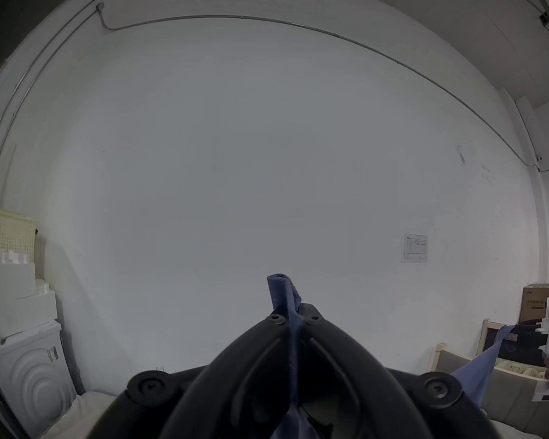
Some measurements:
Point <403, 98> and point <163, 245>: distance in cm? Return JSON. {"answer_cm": 184.5}
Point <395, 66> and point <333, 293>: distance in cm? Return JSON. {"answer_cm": 192.5}
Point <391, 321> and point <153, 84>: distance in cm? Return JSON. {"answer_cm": 193.5}
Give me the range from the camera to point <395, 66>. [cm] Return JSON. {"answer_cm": 123.8}
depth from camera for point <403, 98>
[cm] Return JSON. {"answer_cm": 115.7}
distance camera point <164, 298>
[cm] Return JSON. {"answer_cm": 76.6}
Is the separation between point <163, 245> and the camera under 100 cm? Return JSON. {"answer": true}
